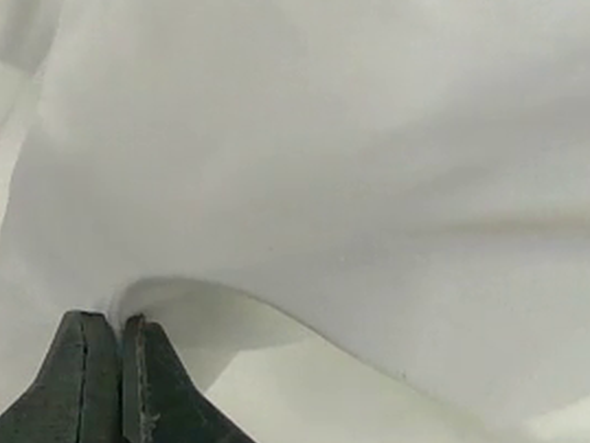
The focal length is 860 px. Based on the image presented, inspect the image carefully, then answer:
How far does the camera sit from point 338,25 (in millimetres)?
225

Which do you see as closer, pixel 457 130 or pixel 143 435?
pixel 143 435

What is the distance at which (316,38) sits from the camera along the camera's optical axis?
0.224m

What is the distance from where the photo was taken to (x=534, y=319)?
220 millimetres

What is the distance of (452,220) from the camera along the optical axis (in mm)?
221

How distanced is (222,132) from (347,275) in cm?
4.8

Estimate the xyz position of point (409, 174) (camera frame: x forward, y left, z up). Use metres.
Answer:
(0.221, -0.027, 0.011)

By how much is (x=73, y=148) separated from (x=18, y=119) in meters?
0.021

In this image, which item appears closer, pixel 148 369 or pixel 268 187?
pixel 148 369

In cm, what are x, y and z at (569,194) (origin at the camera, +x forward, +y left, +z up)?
(22.1, -6.4, 0.6)

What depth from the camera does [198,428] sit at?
0.310 ft

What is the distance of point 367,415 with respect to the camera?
0.225 meters

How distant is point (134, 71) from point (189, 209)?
0.038 meters

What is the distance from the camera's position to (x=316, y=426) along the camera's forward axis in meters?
0.224

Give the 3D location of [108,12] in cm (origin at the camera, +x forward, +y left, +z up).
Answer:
(21.7, 4.8, 5.4)

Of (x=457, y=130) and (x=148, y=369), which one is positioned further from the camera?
(x=457, y=130)

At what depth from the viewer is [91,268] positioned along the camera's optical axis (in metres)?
0.211

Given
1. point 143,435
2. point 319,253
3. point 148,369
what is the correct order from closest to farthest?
point 143,435 < point 148,369 < point 319,253

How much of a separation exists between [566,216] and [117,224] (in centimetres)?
10.9

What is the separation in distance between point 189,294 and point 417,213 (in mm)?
60

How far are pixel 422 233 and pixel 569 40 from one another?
5.7cm

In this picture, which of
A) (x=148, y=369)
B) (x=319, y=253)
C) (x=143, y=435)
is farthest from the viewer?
(x=319, y=253)

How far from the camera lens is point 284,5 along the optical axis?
22.4cm
